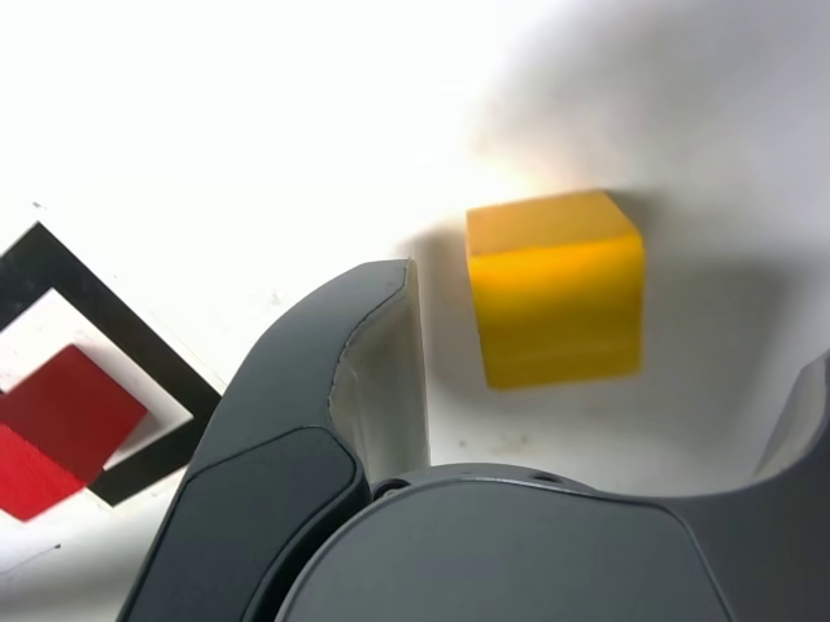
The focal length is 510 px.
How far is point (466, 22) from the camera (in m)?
0.131
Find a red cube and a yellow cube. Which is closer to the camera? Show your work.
Red cube: pixel (59, 434), depth: about 17.3 cm
Yellow cube: pixel (558, 292), depth: about 12.3 cm
Comparison: 12.3 < 17.3
Answer: yellow cube
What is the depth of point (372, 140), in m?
0.147
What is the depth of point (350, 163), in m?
0.151
